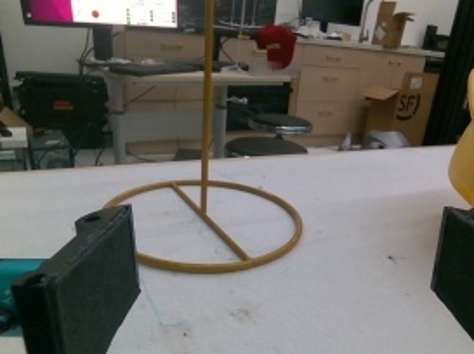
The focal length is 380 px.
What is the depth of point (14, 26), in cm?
249.7
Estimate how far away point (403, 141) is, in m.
2.61
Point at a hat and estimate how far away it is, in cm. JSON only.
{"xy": [275, 37], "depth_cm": 172.3}
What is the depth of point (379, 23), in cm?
314.0
